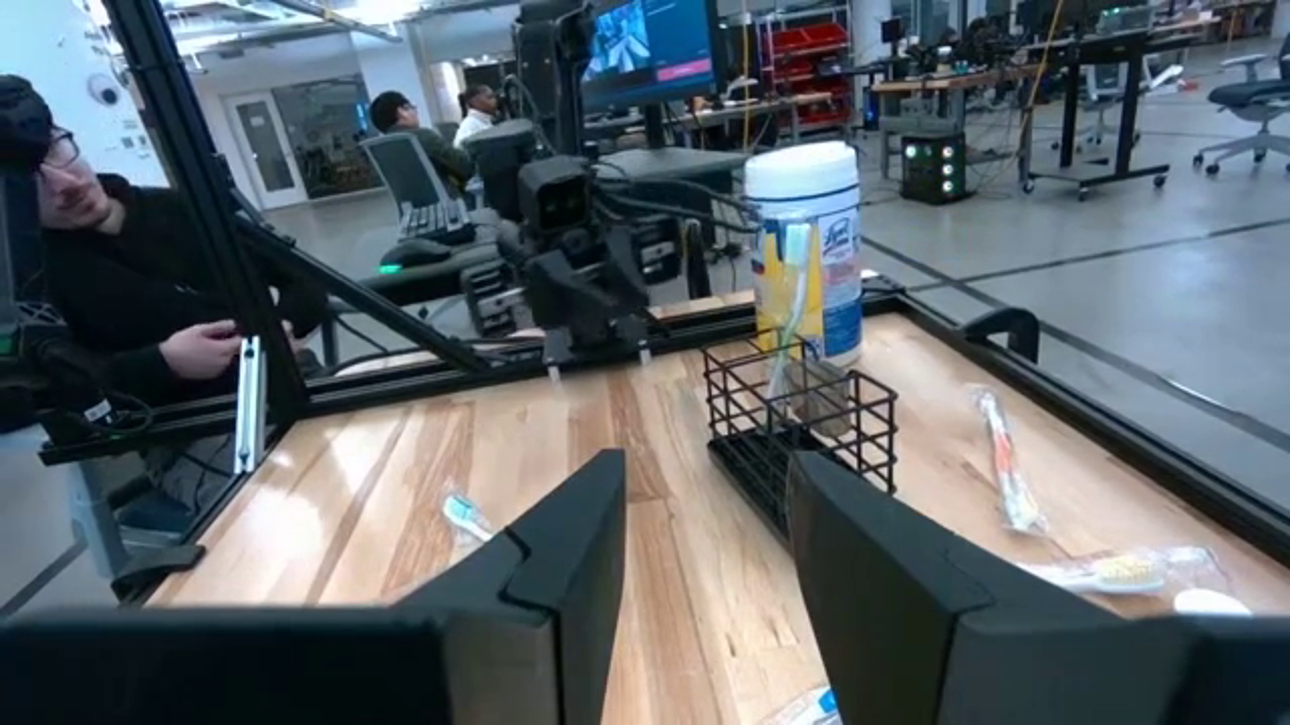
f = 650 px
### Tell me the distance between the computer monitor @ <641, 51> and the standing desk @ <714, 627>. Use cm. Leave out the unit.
103.5

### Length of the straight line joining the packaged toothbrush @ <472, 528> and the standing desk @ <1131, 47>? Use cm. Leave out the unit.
521.4

